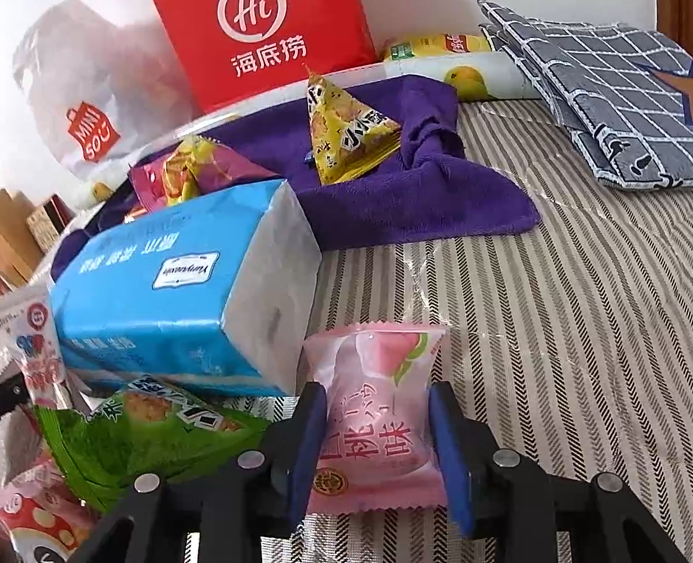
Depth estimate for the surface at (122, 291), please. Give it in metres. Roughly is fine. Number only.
0.13
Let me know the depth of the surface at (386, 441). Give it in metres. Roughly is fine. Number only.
0.10
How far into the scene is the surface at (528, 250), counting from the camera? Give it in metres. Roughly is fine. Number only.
0.16
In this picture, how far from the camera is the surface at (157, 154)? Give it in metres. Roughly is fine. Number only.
0.37
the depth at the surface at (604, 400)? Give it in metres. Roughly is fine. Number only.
0.10
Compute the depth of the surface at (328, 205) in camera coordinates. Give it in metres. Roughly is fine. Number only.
0.18
